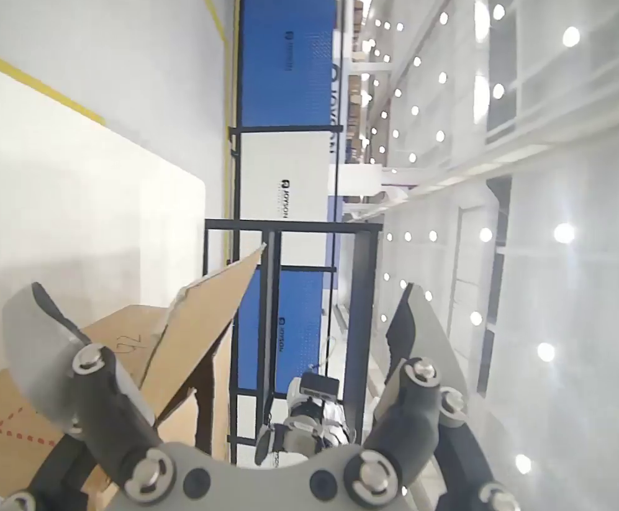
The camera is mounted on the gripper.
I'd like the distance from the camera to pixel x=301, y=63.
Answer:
About 3.04 m.
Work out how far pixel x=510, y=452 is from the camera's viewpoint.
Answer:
The camera is 4.36 m from pixel x=510, y=452.
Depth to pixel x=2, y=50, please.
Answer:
About 0.75 m.
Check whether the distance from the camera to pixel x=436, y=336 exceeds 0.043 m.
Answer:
Yes
